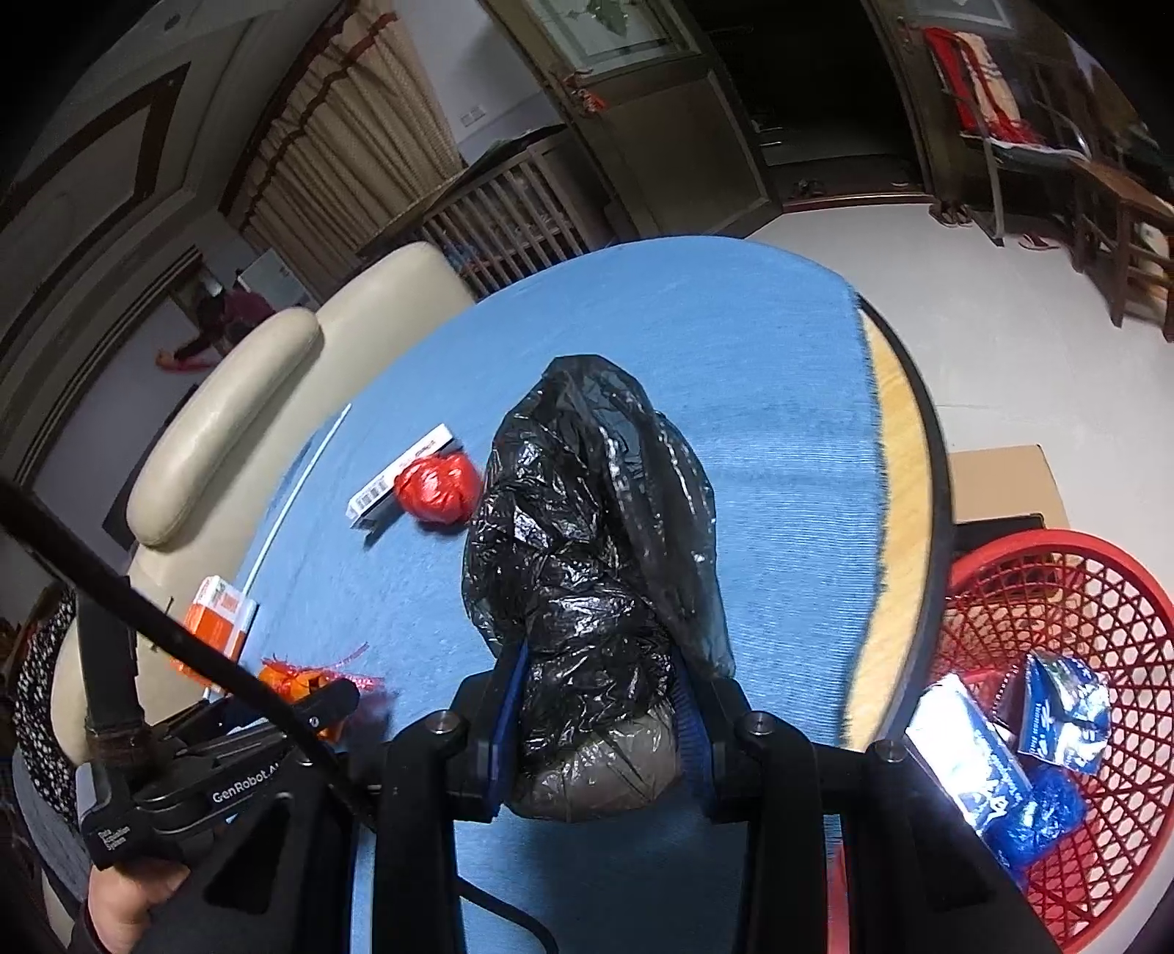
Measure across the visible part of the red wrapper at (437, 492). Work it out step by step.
True size ≈ 4.2 cm
Edges: (433, 455), (442, 524)
Size in the image = √((442 − 433)² + (524 − 455)²) = 70 px
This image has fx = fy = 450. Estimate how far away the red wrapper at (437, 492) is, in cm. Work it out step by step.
Depth = focal length × true size / size in the image = 450 × 4.2 / 70 = 27.0 cm
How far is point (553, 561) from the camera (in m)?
0.118
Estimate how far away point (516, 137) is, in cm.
141.9
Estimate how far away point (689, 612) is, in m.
0.106
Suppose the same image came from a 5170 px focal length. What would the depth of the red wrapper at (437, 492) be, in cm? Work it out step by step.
Depth = focal length × true size / size in the image = 5170 × 4.2 / 70 = 310.2 cm
